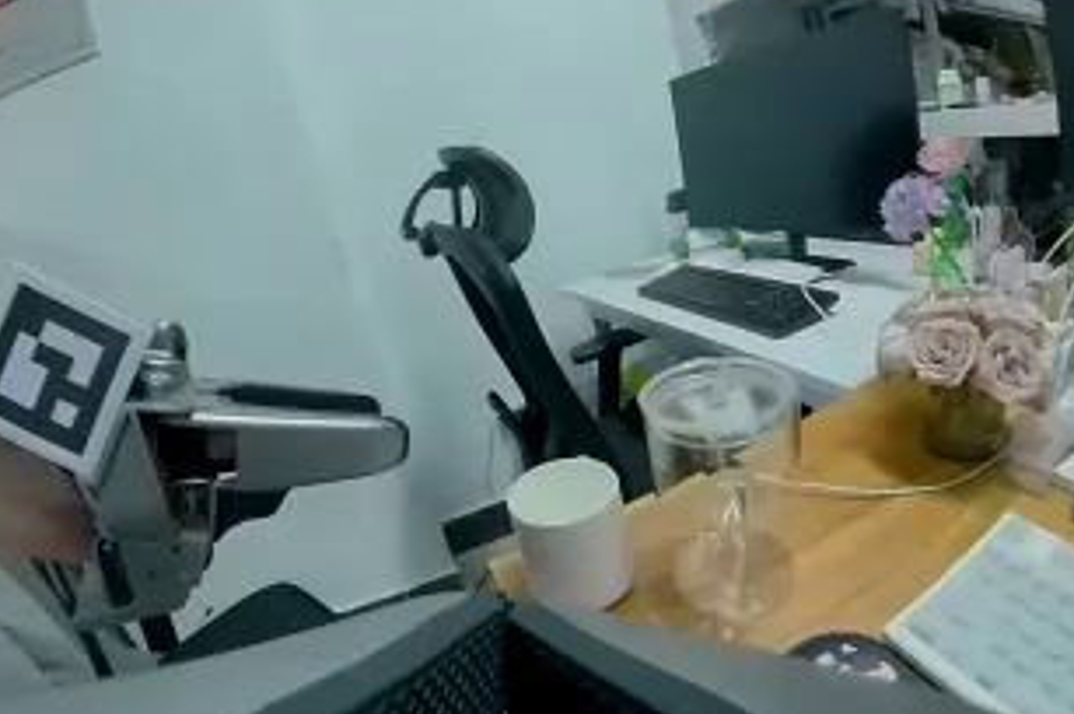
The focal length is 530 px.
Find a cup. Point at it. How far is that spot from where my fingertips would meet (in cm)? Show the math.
Where the fingertips would meet: pixel (480, 590), depth ≈ 10.7 cm
Cup: pixel (568, 530), depth ≈ 33.5 cm
Forward = object depth − fingertip depth = 33.5 − 10.7 = 22.8 cm
Right of the fingertips ≈ 4.3 cm
Down from the fingertips ≈ 7.1 cm
Distance = √(forward² + right² + down²) = √(22.8² + 4.3² + 7.1²) = 24.3 cm
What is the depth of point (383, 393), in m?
1.253
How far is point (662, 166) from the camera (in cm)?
146.4
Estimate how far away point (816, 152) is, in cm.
81.8
